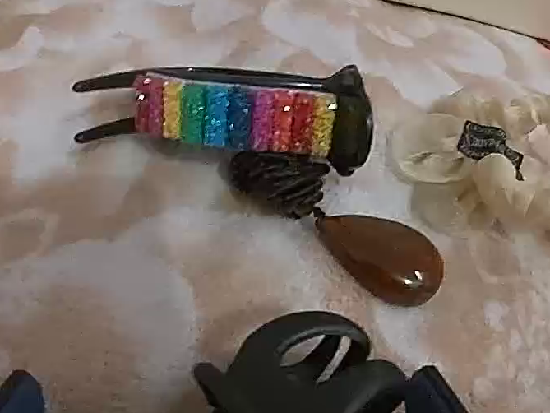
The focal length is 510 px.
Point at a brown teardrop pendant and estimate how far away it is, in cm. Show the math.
Location: (387, 257)
Edges: (324, 215), (437, 290)
Span in the image = sqrt((437 - 324)^2 + (290 - 215)^2) = 136 px
Real span: about 3.9 cm
Depth = focal length * real span / span in the image = 510 * 3.9 / 136 = 14.6 cm
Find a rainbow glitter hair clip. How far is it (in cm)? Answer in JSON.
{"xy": [191, 104], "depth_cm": 13.5}
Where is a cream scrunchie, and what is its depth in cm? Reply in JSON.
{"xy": [483, 187], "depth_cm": 13.9}
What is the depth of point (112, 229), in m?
0.144
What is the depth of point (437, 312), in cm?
13.4
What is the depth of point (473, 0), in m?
0.226
